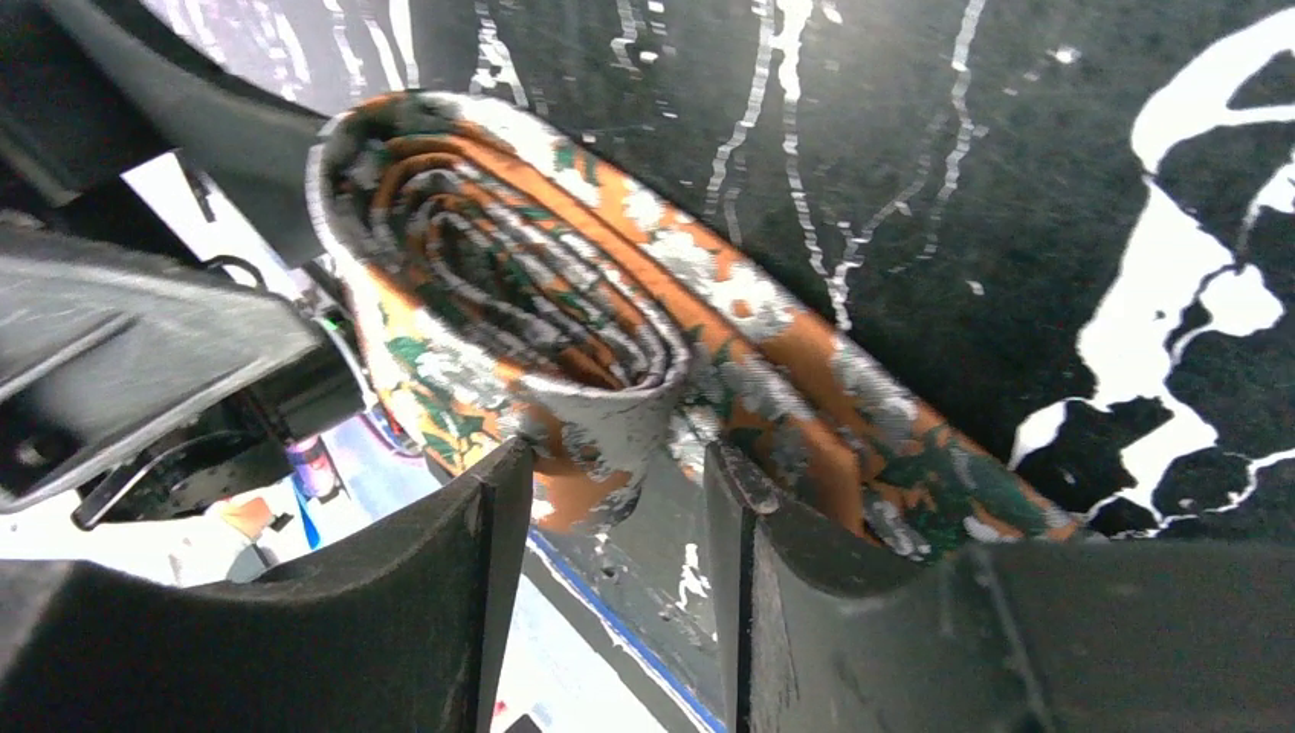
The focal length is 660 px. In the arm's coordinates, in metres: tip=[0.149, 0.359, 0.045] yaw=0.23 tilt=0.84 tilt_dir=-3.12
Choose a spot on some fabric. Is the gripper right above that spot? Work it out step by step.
Fabric: at (573, 324)
Where the gripper would land: (613, 451)
Error right in the image ≈ -0.026 m
Error up in the image ≈ 0.014 m
Image right, in the arm's axes = (cos(yaw), sin(yaw)) = (cos(0.23), sin(0.23)) = (0.974, 0.228)
Image up, in the arm's axes = (-sin(yaw), cos(yaw)) = (-0.228, 0.974)
Move = error right × image right + error up × image up = -0.026 × (0.974, 0.228) + 0.014 × (-0.228, 0.974) = (-0.029, 0.008) m
New position = tip + move = (0.149, 0.359) + (-0.029, 0.008) = (0.120, 0.367) m
Distance to move = √((-0.029)² + 0.008²) = 0.030 m
Lined up (within 0.02 m)? 0.030 ≥ 0.02, so no
